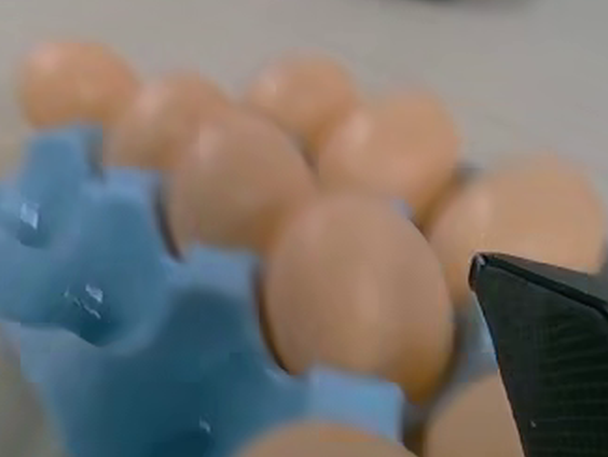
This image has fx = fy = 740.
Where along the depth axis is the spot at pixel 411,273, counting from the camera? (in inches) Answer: Depth: 6.7 inches.
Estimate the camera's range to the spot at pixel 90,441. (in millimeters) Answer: 144 millimeters or so.
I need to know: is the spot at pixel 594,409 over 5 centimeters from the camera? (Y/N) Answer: Y.
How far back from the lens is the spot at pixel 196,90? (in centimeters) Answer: Roughly 23.4 centimeters from the viewpoint.
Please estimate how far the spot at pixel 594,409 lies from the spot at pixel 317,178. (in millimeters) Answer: It's about 155 millimeters.
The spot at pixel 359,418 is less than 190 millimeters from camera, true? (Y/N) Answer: Y.
